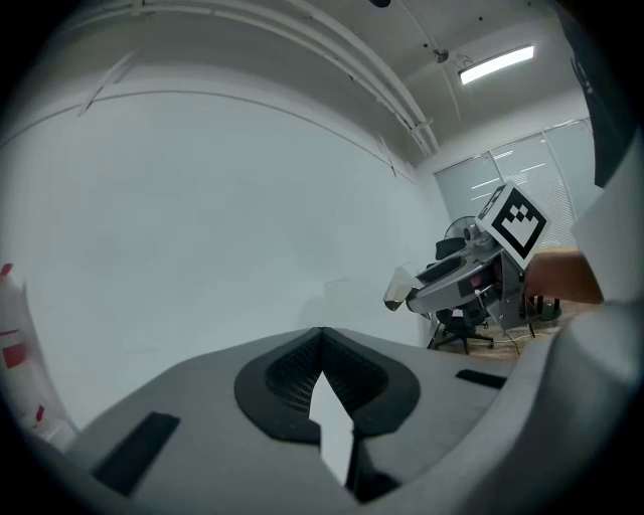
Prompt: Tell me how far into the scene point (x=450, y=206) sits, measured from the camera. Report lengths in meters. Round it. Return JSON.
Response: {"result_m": 2.05}

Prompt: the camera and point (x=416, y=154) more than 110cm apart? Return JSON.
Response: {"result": true}

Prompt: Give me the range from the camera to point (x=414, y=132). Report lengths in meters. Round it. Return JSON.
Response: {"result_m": 1.56}

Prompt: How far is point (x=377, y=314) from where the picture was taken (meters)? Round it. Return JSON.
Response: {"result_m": 0.85}

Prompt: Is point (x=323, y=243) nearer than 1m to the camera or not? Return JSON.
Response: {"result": true}

